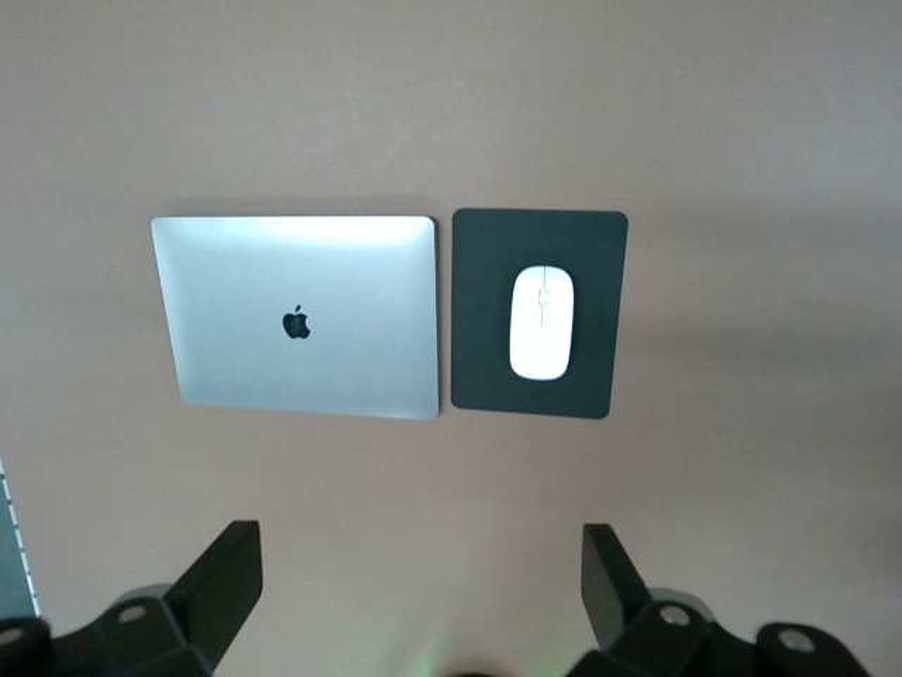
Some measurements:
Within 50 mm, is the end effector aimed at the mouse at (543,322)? no
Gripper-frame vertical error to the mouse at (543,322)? up: 52 mm
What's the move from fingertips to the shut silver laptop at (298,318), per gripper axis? left: 156 mm, up: 54 mm, forward: 416 mm
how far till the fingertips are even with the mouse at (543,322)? 367 mm
